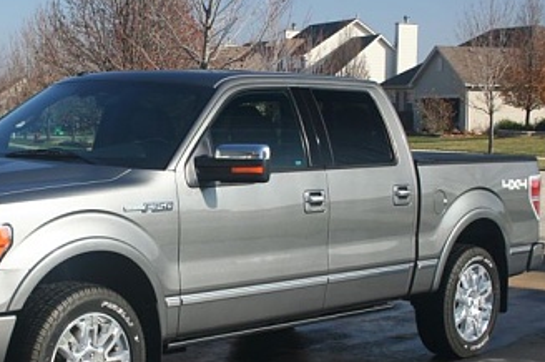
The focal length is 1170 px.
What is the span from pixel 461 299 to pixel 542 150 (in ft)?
153

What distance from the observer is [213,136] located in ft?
22.9

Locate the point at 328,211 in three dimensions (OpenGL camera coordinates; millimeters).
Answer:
(353, -197, -7527)

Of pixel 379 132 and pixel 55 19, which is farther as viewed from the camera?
pixel 55 19

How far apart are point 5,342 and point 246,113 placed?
232cm

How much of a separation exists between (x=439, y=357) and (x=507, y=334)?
1.33 meters

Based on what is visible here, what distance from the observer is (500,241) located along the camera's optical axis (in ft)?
30.6

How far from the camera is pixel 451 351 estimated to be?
8800 millimetres

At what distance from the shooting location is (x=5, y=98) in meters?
58.1

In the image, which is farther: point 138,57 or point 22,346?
point 138,57

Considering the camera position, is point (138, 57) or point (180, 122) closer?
point (180, 122)

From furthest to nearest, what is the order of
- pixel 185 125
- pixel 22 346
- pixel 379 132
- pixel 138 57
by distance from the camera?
pixel 138 57 > pixel 379 132 > pixel 185 125 > pixel 22 346

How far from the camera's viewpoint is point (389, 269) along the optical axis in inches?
319

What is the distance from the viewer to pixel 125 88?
7354 millimetres

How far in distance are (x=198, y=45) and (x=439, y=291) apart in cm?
1084

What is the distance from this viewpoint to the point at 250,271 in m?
6.97

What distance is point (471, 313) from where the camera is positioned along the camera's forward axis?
29.4ft

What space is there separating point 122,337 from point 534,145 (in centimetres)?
5231

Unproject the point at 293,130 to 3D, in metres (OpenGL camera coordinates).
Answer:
(0.13, 0.32, -7.57)

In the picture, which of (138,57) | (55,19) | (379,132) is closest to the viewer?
(379,132)

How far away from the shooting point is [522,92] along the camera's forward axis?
2355 inches

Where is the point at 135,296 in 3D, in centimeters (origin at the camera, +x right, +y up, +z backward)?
(-77, -65, -651)

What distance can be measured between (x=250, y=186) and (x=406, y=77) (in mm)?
73712
